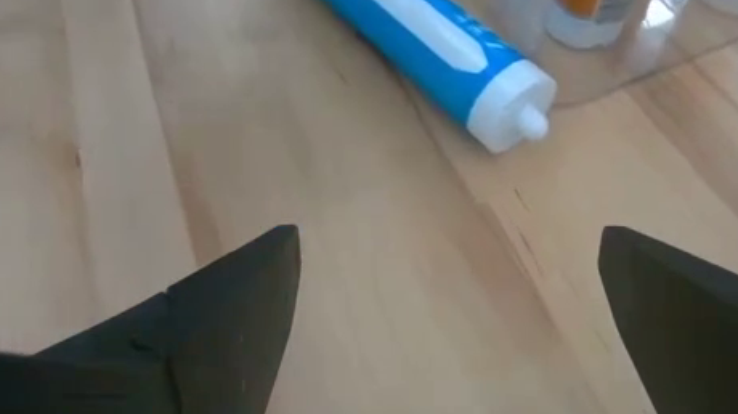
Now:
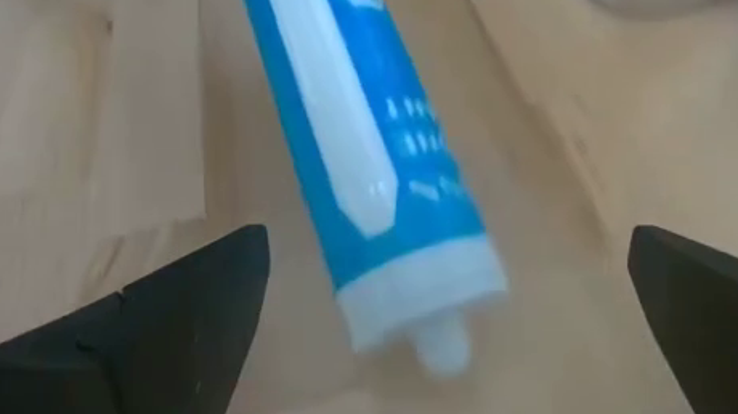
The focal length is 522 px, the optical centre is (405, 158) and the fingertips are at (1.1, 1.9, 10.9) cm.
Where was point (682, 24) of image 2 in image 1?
[594, 111]
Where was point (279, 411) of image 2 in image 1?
out of view
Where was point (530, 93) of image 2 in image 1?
[476, 194]
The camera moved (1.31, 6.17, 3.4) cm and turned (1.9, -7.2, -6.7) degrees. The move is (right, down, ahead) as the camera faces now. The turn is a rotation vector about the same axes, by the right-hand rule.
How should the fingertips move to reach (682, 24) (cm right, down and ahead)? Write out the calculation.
Same point in image 1: (594, 111)
Lens distortion: small
Corrected for the turn = (594, 111) rotated by (-1.9, 7.2, 6.7) degrees = (675, 154)
Shift in y = 154 - 24 = 130 px
Pixels from centre = 154 - 158 = -4 px
Depth = (focal length * move down - pixels from centre * move ahead) / shift = (522 * 6.17 - (-4) * 3.4) / 130 = (3220.74 - (-13.6)) / 130 = 3234.34 / 130 = 24.9 cm
Right of the camera = (x - centre x) * depth / focal length = (682 - 405) * 24.9 / 522 = 13.2 cm
Down from the camera = (y - centre y) * depth / focal length = (24 - 158) * 24.9 / 522 = -6.4 cm
Offset = (right, down, depth) - fingertips = (13.2, -6.4, 24.9) - (1.1, 1.9, 10.9) = (12.1, -8.3, 14.0) cm
Between the fingers? no
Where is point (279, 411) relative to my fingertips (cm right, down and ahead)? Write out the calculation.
Same point in image 1: out of view, so can't triangulate
Depth: about 15.7 cm
Right of the camera = (x - centre x) * depth / focal length = (279 - 405) * 15.7 / 522 = -3.8 cm
Down from the camera = (y - centre y) * depth / focal length = (411 - 158) * 15.7 / 522 = 7.6 cm
Offset = (right, down, depth) - fingertips = (-3.8, 7.6, 15.7) - (1.1, 1.9, 10.9) = (-4.9, 5.7, 4.8) cm
Between the fingers? no
